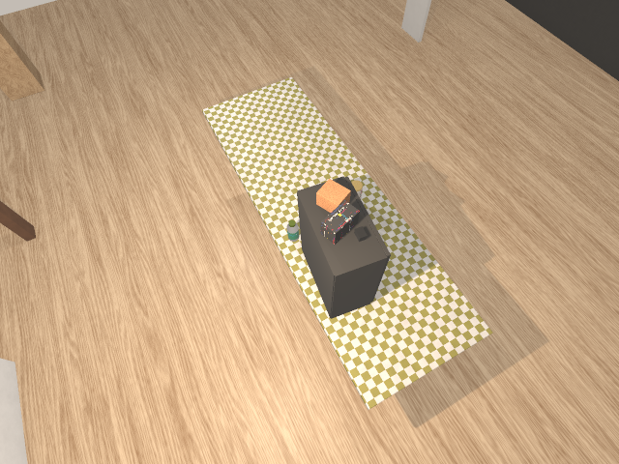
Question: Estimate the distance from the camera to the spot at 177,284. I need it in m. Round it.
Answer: ~2.4 m.

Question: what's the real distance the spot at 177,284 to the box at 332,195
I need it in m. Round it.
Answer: ~1.6 m.

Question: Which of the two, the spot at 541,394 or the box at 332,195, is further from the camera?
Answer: The spot at 541,394.

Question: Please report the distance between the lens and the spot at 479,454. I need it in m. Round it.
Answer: ~1.9 m.

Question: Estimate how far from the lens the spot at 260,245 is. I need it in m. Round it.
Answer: ~2.5 m.

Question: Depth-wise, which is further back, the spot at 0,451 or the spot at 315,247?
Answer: The spot at 0,451.

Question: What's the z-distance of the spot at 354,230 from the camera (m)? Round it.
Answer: ~1.2 m.

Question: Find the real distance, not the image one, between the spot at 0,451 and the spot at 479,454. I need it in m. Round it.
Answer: ~2.4 m.

